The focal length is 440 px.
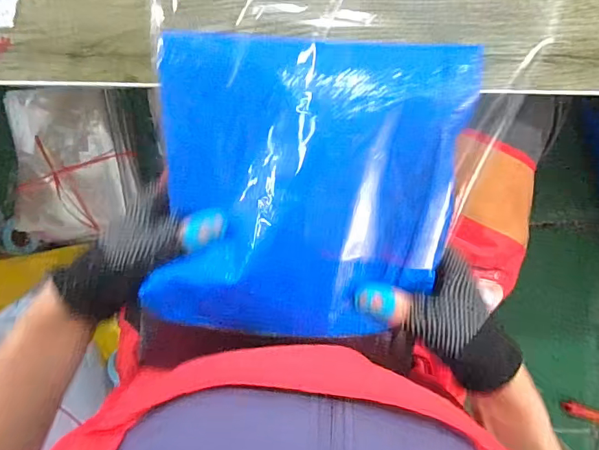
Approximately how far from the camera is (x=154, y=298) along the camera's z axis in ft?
0.943

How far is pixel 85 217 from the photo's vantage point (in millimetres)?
810

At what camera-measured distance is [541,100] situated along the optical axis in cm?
39.0

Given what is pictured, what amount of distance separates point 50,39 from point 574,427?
114.5 cm

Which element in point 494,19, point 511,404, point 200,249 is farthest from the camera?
point 494,19

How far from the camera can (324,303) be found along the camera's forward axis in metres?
0.299

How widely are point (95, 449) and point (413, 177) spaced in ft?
0.740

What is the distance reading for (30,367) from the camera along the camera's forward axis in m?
0.311

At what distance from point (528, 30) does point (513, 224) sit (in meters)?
0.186

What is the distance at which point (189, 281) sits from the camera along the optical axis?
28.8 cm

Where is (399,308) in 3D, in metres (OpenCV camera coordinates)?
(0.068, 0.055, 0.302)

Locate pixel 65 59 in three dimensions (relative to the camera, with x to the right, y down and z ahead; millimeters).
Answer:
(-208, -148, 379)

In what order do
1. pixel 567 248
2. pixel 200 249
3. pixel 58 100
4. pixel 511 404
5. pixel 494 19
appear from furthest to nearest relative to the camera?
pixel 567 248
pixel 58 100
pixel 494 19
pixel 511 404
pixel 200 249

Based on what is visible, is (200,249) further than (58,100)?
No

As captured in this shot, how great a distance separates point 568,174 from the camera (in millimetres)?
827

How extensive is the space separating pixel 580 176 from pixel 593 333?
12.52 inches

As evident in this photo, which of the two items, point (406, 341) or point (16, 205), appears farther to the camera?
point (16, 205)

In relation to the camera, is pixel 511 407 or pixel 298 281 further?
pixel 511 407

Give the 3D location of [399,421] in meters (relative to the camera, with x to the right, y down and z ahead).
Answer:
(0.053, 0.102, 0.241)

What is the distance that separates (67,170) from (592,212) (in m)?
0.976

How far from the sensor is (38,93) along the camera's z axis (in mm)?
760

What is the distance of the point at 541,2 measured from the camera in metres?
0.355

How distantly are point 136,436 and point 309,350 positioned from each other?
0.412 feet
